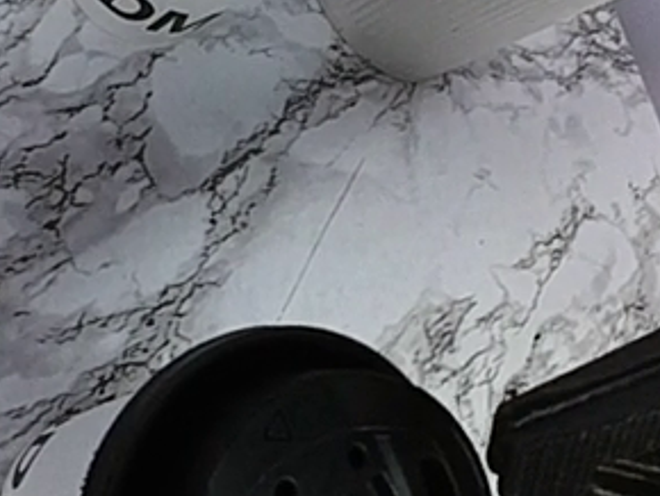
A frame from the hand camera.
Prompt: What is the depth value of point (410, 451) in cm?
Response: about 14.1cm

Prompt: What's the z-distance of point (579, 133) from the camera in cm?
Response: about 46.0cm

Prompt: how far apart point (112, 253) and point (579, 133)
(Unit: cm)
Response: about 32.2cm

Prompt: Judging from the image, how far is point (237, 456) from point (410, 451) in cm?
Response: about 3.8cm

